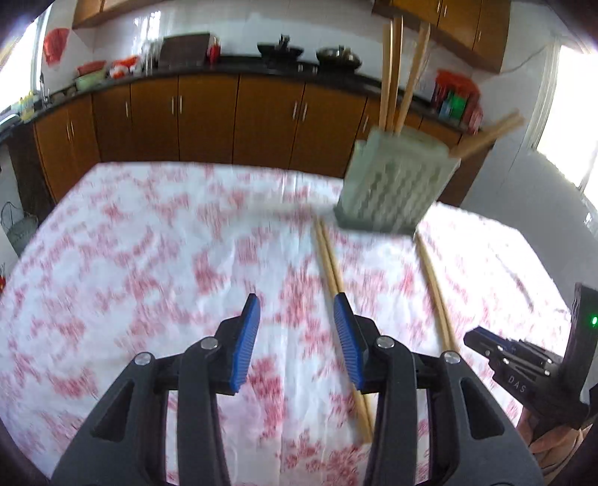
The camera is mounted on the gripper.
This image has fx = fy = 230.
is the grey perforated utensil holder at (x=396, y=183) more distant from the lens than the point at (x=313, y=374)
yes
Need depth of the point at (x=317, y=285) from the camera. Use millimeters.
~232 mm
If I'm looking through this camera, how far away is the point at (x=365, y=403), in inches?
~5.9 in
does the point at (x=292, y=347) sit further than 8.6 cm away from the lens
yes
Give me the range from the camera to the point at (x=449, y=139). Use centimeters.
~125.3 cm
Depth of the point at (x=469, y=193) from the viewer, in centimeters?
~155.6 cm
